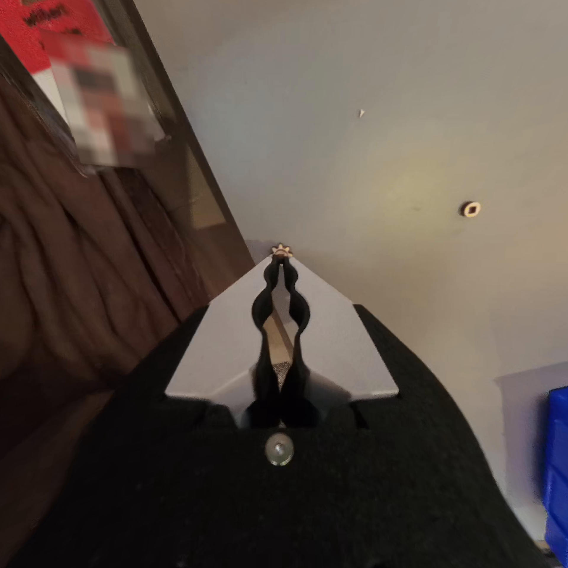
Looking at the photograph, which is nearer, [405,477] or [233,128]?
[405,477]

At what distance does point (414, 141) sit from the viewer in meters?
0.13

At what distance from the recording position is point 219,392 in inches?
2.52

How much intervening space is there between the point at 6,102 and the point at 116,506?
0.798ft

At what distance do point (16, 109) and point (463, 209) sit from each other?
292mm

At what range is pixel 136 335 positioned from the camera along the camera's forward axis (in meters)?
0.21

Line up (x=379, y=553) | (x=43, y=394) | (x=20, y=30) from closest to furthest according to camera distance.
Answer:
(x=379, y=553)
(x=20, y=30)
(x=43, y=394)

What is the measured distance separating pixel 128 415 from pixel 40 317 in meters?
0.18

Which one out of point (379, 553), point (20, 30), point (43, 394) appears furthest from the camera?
point (43, 394)

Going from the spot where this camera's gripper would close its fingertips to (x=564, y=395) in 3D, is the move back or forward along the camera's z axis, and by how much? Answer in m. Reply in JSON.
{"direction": "forward", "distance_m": 0.041}

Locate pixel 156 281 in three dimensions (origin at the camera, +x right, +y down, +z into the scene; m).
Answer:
(-0.112, -0.002, 0.208)

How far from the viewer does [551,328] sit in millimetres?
178

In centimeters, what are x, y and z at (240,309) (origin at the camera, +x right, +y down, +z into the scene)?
(-1.7, 1.0, 9.4)

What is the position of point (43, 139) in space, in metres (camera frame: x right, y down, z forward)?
(-0.164, -0.099, 0.163)

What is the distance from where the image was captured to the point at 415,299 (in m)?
0.17

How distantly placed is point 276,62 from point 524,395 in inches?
12.21

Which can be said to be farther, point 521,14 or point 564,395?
point 564,395

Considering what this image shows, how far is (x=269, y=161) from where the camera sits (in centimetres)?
13.9

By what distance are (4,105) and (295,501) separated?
26.3cm

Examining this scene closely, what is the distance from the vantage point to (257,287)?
106 mm

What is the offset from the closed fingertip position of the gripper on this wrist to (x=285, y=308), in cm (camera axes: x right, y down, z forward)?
(0.2, 3.3, 2.7)

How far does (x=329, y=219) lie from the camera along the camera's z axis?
15.1 centimetres

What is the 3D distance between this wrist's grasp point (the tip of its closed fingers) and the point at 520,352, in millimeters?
203

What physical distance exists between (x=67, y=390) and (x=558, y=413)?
1.294 feet

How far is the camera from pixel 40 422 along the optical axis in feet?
0.57

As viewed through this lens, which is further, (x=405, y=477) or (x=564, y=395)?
(x=564, y=395)

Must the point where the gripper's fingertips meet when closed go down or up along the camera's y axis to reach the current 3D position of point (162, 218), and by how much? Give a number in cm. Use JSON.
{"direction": "up", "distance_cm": 3.9}
